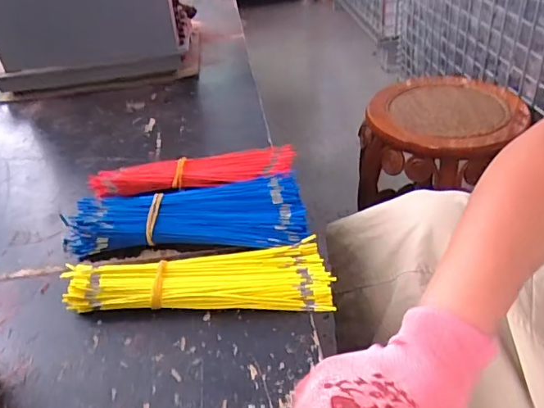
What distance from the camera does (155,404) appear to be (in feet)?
1.229

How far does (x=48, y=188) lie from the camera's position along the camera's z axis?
24.04 inches

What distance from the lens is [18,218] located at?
1.848 feet

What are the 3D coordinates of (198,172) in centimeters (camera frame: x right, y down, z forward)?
(-8.7, -3.8, 58.0)

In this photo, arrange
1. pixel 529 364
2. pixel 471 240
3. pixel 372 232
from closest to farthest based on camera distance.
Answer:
pixel 471 240
pixel 529 364
pixel 372 232

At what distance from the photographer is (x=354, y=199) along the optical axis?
1.473 metres

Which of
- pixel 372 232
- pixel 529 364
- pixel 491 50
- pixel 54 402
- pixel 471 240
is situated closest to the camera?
pixel 471 240

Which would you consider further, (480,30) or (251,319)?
(480,30)

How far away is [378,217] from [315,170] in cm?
93.6

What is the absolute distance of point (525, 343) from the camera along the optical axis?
1.414 ft

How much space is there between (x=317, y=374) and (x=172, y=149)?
0.445 meters

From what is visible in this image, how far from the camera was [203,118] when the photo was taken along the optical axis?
71.1cm

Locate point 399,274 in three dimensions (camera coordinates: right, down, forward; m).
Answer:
(0.129, 0.072, 0.504)

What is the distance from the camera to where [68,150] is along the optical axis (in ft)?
2.275

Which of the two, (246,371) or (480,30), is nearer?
(246,371)

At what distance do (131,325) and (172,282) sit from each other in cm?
5.2

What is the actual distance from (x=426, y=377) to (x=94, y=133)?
0.588 meters

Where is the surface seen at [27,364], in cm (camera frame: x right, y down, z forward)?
(-20.9, 13.8, 41.2)

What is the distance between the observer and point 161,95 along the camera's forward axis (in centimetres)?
78.4

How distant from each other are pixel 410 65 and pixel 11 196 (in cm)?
132.6

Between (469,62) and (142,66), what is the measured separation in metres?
0.826

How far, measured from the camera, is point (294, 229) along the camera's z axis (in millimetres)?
489

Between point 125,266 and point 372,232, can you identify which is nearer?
point 125,266
